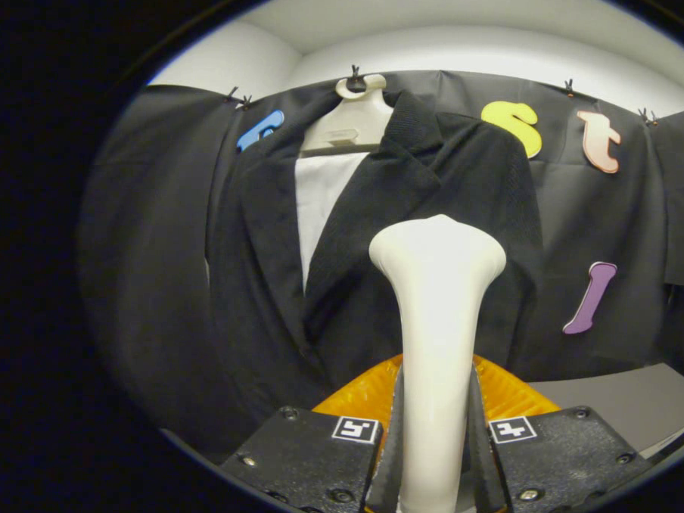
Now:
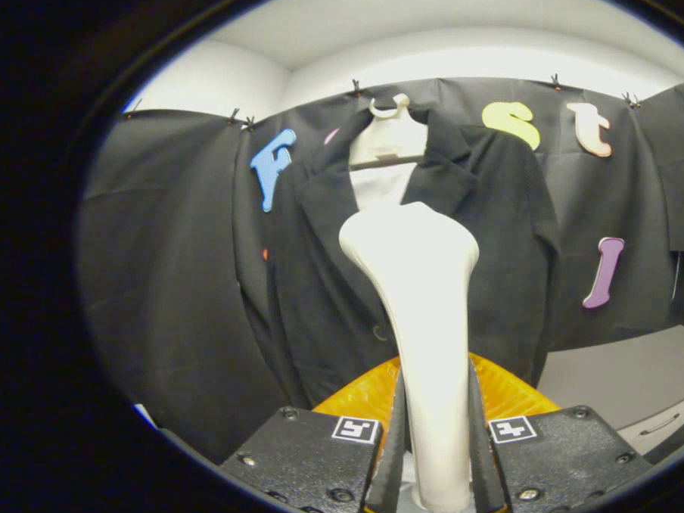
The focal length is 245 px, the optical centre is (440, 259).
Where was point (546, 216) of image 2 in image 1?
[528, 231]
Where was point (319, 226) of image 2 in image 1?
[251, 219]
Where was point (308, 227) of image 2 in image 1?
[241, 218]
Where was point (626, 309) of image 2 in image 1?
[607, 339]
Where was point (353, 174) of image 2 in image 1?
[300, 161]
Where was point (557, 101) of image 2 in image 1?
[567, 107]
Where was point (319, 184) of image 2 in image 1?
[261, 171]
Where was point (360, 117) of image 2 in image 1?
[328, 98]
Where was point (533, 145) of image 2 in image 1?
[532, 151]
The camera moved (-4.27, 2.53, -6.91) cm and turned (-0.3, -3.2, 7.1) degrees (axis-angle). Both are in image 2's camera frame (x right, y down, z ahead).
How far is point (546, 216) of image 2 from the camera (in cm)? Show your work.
In image 1: (528, 231)
Lens distortion: too large to triangulate
Depth ≈ 28.8 cm
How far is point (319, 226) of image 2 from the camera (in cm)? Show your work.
In image 1: (251, 219)
Lens distortion: too large to triangulate
Depth ≈ 28.1 cm
